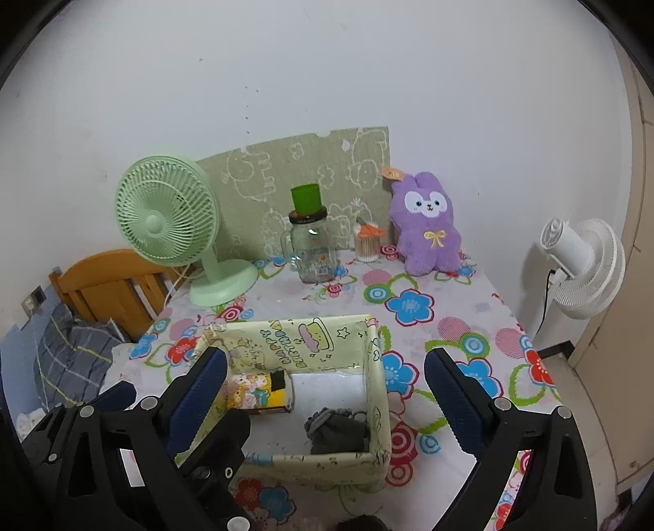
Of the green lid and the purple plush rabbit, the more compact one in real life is the green lid.
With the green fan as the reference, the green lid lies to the right in the picture.
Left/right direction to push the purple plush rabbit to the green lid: left.
